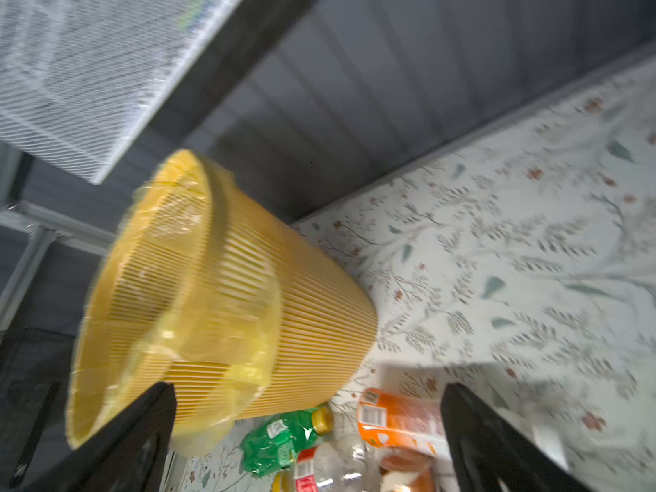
Q: how far between the surface at 250,351 and the surface at 122,241
A: Approximately 27.3 cm.
Q: Depth estimate for the surface at 122,241, please.
A: Approximately 35.7 cm.
Q: Work out which of the surface at 590,232 and the surface at 552,133 is closer to the camera.
A: The surface at 590,232 is closer to the camera.
Q: distance the surface at 85,329 and the surface at 590,232
A: Roughly 58.0 cm in a straight line.
Q: Let me know the depth of the surface at 27,34.
A: I'd say 20.8 cm.
Q: Distance of the surface at 552,133 relative to the surface at 27,34?
A: Somewhere around 55.3 cm.
